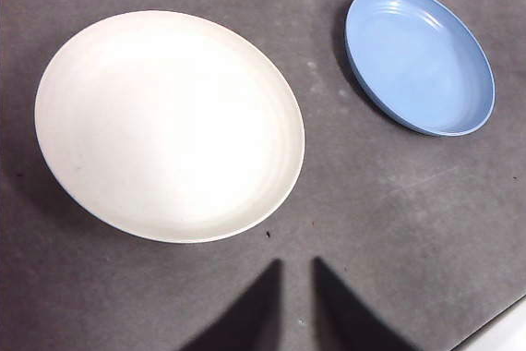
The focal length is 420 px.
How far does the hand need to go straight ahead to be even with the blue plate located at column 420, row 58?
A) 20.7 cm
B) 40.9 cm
B
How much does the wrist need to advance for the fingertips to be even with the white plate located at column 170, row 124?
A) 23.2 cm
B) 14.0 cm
A
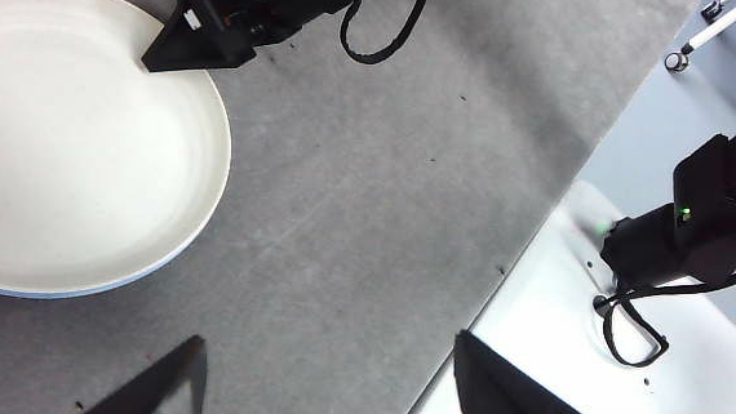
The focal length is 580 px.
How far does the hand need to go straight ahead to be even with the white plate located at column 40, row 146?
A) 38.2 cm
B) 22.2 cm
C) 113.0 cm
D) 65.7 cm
B
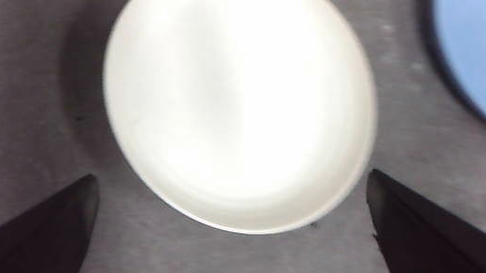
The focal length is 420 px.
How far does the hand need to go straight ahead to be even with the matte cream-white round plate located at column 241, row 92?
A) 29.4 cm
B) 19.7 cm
B
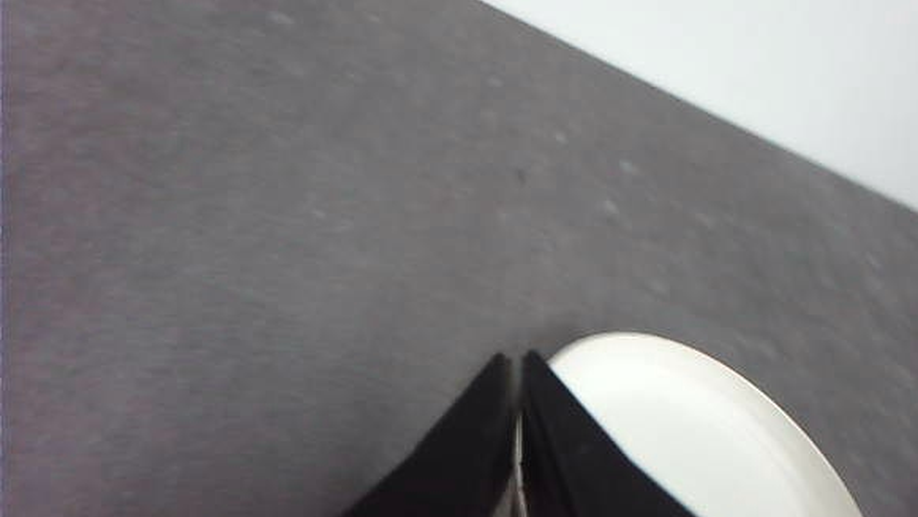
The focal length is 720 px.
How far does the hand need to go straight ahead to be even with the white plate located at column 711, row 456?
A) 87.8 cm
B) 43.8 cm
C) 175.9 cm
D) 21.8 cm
D
